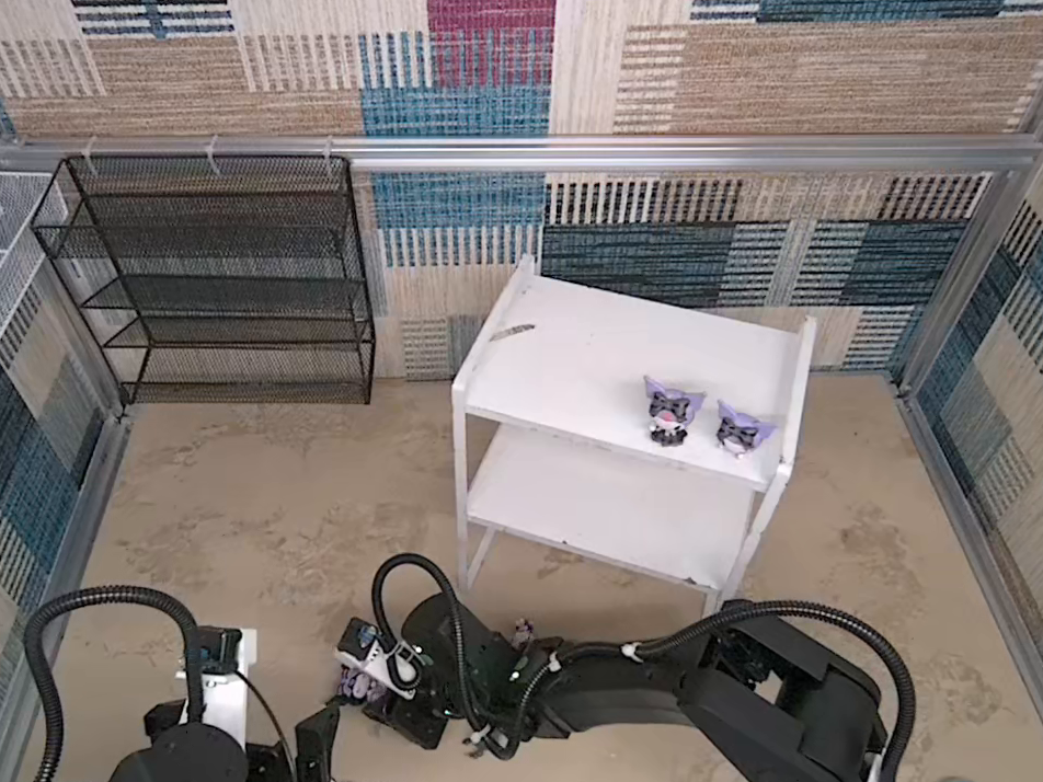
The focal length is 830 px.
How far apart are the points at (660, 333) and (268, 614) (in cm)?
56.1
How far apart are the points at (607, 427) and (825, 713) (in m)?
0.29
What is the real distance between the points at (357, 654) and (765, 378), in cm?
46.8
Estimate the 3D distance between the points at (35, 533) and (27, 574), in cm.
5.3
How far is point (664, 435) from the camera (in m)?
0.71
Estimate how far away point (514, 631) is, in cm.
95.5
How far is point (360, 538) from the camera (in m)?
1.06
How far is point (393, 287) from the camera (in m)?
1.15
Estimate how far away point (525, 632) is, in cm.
95.9
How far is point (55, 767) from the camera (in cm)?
52.5
